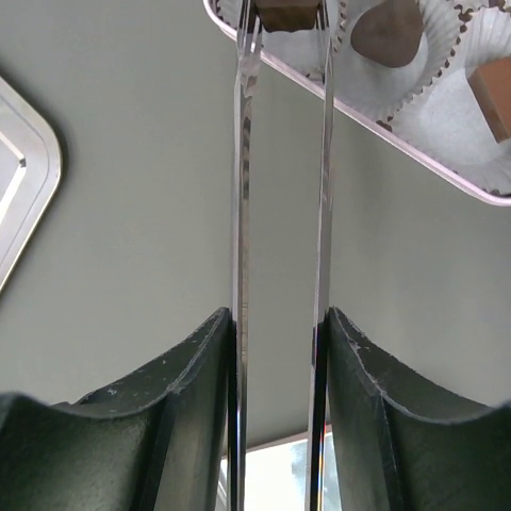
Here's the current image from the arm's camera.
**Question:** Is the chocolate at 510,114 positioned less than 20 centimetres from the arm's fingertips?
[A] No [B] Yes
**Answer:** [B]

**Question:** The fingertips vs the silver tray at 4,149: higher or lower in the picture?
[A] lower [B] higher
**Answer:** [A]

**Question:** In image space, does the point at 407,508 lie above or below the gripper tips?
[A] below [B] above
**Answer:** [A]

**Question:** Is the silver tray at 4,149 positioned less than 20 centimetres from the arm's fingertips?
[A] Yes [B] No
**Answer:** [B]

